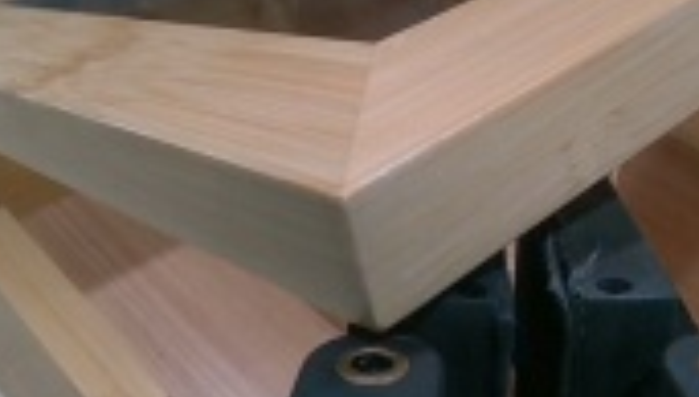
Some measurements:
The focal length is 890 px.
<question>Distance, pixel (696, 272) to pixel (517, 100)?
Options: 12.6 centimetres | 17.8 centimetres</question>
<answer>17.8 centimetres</answer>
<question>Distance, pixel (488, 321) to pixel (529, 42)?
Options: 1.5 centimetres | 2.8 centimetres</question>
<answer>2.8 centimetres</answer>
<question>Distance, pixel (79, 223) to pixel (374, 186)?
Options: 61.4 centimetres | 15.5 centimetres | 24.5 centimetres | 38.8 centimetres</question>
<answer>24.5 centimetres</answer>
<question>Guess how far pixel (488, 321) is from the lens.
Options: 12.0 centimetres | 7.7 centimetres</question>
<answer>7.7 centimetres</answer>
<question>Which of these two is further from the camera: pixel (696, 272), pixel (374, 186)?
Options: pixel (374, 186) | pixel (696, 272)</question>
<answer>pixel (696, 272)</answer>
